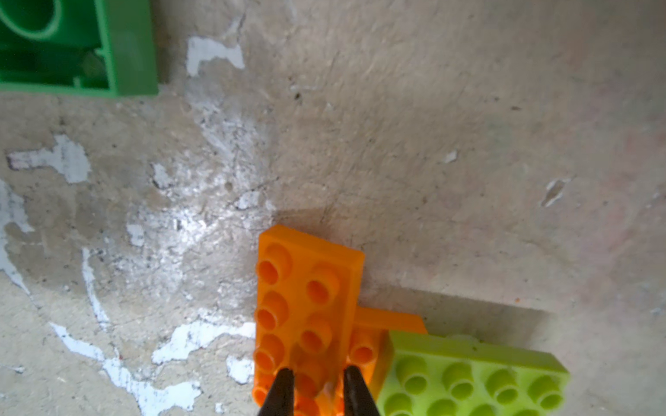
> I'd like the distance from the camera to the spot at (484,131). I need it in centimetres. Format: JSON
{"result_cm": 9.2}
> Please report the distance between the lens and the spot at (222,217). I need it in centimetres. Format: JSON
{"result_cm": 9.4}
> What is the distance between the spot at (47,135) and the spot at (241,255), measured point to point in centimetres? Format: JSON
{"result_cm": 6.5}
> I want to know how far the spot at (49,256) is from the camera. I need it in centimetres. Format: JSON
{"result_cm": 9.3}
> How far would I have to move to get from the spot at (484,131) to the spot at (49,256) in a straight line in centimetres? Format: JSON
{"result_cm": 14.7}
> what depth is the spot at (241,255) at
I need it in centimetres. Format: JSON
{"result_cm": 9.9}
